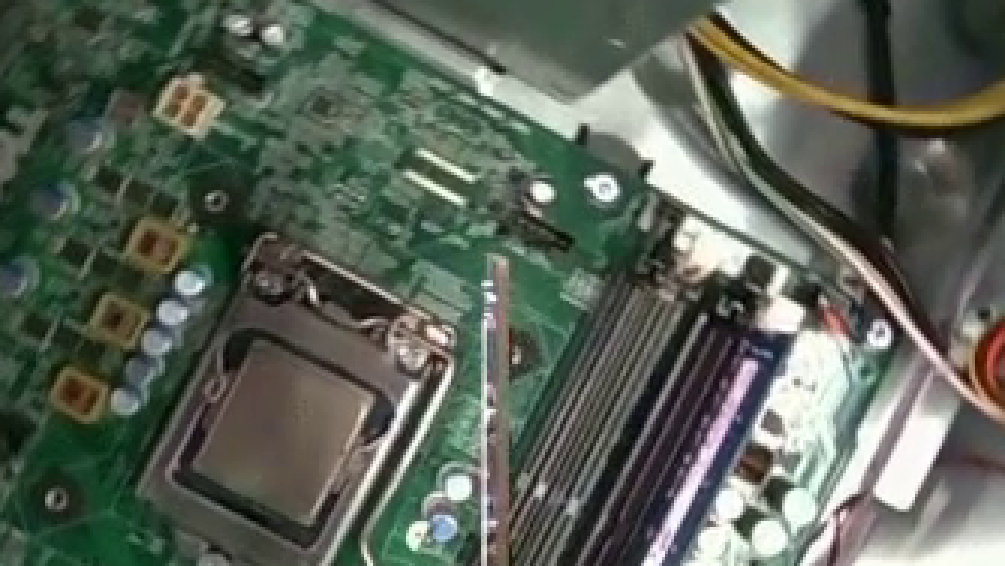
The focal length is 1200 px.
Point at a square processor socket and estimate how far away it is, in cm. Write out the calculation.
Pixel: (317, 386)
Endpoints: (230, 558), (368, 283)
Size in pixels = √((368 - 230)² + (558 - 283)²) = 308 px
True size ≈ 6.7 cm
Depth = focal length · true size / size in pixels = 1200 · 6.7 / 308 = 26.1 cm
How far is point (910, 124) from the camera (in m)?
0.24
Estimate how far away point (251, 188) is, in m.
0.27
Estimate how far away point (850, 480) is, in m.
0.28
